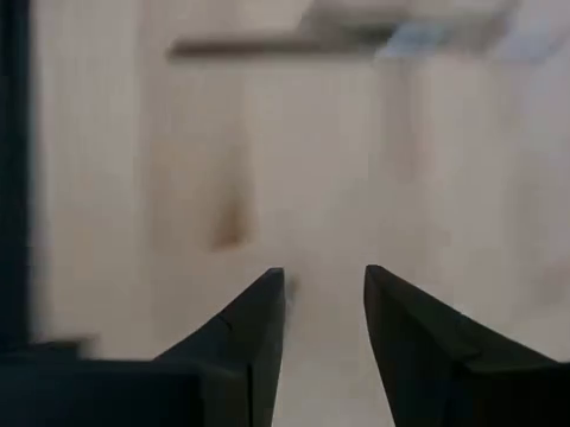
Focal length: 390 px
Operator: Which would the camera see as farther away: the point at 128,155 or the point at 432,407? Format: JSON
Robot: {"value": "point at 128,155"}
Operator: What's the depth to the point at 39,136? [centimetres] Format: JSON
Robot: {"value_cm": 16.0}
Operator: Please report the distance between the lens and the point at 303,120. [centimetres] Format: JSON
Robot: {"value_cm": 17.9}
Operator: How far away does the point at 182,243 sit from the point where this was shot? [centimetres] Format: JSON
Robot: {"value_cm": 16.8}
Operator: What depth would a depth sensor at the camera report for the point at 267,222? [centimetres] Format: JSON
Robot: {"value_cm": 17.5}
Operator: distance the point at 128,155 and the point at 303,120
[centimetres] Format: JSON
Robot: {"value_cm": 8.0}
